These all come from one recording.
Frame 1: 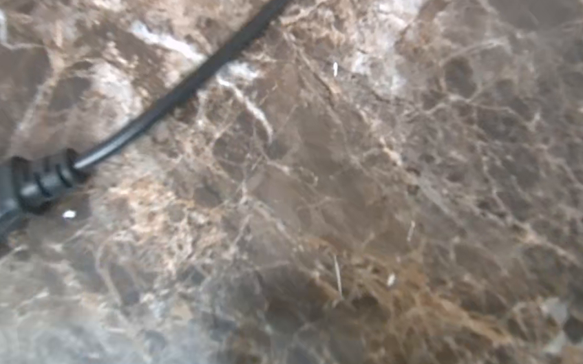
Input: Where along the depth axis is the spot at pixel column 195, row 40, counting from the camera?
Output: It's roughly 14 cm from the lens.
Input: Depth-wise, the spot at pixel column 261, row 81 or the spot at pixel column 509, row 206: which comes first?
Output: The closer one is the spot at pixel column 509, row 206.
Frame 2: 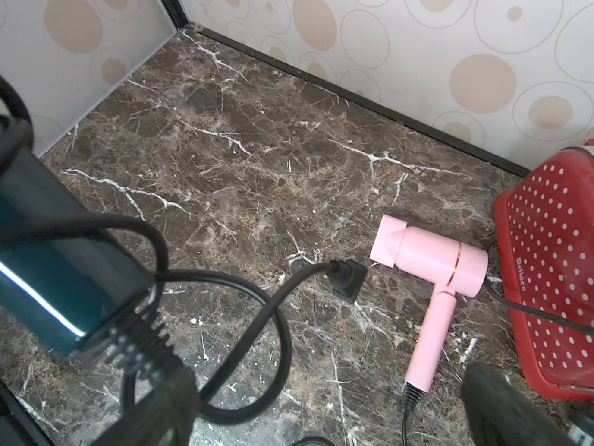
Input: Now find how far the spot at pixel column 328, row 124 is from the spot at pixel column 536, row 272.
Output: Roughly 42 cm.
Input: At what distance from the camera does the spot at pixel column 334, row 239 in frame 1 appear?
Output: Its depth is about 12 cm.
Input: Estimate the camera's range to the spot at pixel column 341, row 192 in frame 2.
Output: 52 cm.
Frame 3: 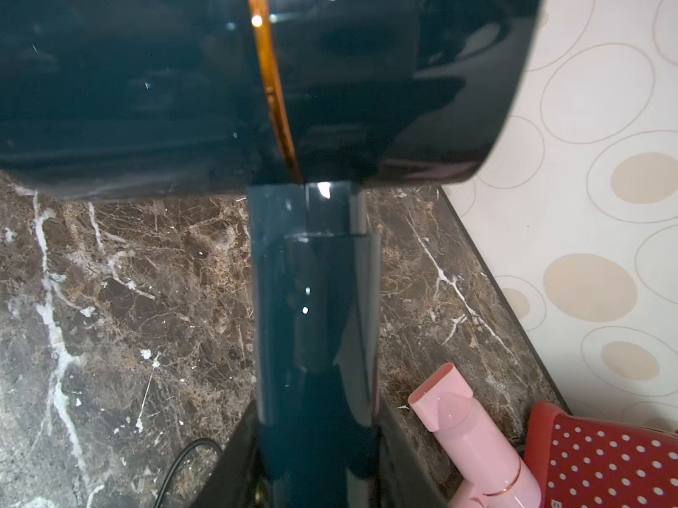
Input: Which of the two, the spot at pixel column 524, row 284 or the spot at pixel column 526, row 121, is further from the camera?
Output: I think the spot at pixel column 524, row 284.
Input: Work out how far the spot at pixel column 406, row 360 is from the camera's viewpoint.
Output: The spot at pixel column 406, row 360 sits about 39 cm away.
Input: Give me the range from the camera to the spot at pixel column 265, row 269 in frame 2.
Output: I'd say 49 cm.
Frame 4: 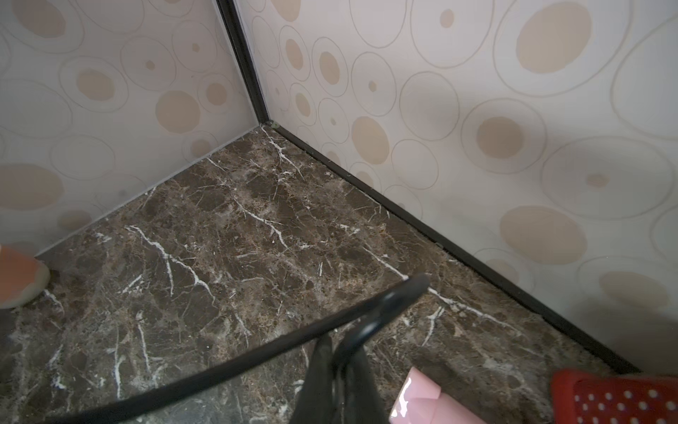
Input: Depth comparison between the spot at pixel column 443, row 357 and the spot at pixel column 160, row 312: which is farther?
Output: That would be the spot at pixel column 160, row 312.
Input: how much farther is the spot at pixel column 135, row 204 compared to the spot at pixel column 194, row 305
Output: 16 cm behind.
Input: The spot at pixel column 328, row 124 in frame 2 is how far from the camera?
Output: About 58 cm from the camera.
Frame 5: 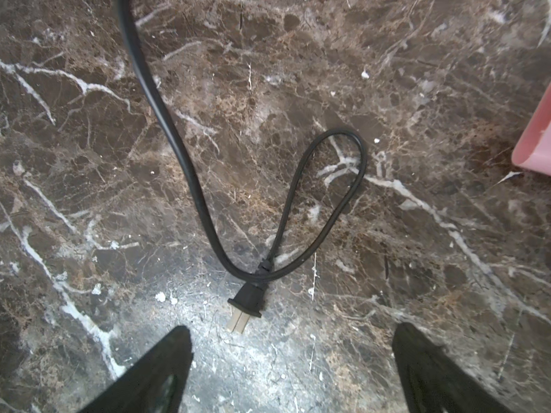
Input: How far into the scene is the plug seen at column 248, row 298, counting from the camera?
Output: I'd say 19 cm.
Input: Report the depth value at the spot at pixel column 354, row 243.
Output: Around 18 cm.
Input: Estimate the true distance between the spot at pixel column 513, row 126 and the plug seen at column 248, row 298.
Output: ~25 cm
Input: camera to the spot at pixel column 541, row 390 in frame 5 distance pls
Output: 14 cm from the camera.
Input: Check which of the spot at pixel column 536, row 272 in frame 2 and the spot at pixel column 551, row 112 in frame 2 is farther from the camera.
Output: My answer is the spot at pixel column 551, row 112 in frame 2.
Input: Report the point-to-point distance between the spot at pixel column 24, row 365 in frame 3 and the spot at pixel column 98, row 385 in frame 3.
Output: About 6 cm, straight-line.
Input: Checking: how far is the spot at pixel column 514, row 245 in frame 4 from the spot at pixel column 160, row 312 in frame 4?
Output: Best guess: 63 cm.
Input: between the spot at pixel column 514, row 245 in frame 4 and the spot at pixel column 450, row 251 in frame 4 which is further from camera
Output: The spot at pixel column 450, row 251 in frame 4 is the farther one.
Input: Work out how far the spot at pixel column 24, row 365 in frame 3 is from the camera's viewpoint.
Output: Roughly 22 cm from the viewpoint.
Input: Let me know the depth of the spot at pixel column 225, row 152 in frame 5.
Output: Somewhere near 21 cm.
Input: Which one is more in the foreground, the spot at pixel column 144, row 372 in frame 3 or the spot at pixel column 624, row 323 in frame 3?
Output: Going with the spot at pixel column 144, row 372 in frame 3.
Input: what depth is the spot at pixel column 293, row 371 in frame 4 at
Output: The depth is 36 cm.
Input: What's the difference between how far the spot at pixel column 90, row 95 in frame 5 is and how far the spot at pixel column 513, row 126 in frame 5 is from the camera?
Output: It's 8 cm farther away.
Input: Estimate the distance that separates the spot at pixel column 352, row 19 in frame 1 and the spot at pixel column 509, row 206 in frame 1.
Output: Roughly 6 cm in a straight line.
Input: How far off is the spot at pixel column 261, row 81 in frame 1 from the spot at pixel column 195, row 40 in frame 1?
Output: It's about 3 cm.
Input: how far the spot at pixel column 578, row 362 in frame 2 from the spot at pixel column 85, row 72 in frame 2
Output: The distance is about 101 cm.
